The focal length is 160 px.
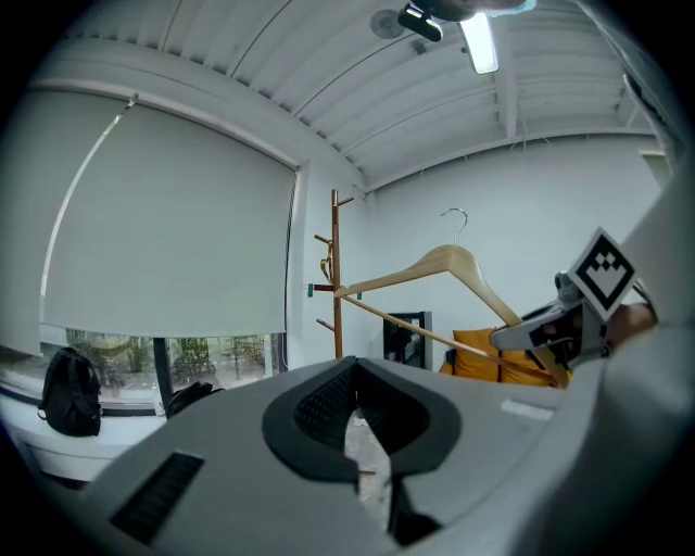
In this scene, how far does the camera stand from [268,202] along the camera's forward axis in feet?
4.19

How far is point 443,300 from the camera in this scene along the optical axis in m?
1.53

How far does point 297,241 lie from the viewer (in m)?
1.34

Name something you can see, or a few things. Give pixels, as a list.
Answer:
- ceiling lamp (478, 42)

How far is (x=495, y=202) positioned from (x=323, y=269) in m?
1.87

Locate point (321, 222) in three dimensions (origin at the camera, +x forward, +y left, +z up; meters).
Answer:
(1.448, 0.251, 0.508)

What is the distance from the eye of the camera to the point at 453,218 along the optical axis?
1.53 m

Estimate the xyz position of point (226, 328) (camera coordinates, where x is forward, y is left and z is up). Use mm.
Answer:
(925, 826, -345)

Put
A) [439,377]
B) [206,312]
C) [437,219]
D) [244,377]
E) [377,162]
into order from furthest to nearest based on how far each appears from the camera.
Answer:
1. [377,162]
2. [437,219]
3. [244,377]
4. [206,312]
5. [439,377]

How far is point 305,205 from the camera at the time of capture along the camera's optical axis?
52.47 inches

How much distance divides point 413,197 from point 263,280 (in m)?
1.88

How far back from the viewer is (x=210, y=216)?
2.945 ft

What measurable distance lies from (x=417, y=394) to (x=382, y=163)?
2378 mm

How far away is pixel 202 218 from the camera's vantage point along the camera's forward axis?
2.803ft

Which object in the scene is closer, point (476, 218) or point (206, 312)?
point (206, 312)

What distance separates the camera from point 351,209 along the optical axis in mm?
1865

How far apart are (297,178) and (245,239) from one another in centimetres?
87.7

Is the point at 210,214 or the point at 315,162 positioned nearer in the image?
the point at 210,214
